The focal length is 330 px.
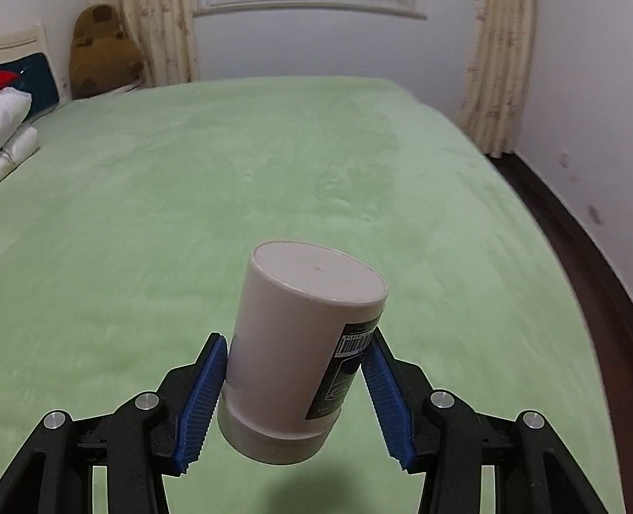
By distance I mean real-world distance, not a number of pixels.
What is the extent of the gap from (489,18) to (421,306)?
7.239 feet

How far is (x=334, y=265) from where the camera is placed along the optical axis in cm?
11.0

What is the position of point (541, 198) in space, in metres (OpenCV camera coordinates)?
(1.462, -0.376, 1.725)

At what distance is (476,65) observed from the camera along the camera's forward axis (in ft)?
5.620

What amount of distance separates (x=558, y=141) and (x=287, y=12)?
6.192 ft

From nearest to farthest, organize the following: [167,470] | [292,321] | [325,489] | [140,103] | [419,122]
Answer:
[167,470], [292,321], [325,489], [419,122], [140,103]

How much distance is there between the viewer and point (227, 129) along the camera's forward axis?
0.807 meters

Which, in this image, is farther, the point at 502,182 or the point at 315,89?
the point at 315,89

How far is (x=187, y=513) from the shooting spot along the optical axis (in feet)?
0.594

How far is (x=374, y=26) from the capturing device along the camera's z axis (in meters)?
1.720

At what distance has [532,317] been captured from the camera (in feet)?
1.119

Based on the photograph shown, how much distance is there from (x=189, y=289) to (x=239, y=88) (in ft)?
3.689

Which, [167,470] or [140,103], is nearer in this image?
[167,470]

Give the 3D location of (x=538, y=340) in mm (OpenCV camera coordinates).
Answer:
(266, 98, 313)

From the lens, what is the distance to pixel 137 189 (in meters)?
0.563

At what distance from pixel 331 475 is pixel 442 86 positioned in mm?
2340

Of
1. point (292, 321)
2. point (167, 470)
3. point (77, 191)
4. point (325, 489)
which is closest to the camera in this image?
point (167, 470)

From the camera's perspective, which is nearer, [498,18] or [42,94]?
[42,94]

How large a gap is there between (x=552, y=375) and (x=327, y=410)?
32.2 cm

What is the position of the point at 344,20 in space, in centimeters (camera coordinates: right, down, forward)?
(20.7, -153.3, 171.5)

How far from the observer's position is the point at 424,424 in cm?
7.3

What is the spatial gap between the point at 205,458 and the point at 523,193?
2188mm

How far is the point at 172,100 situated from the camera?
3.700ft
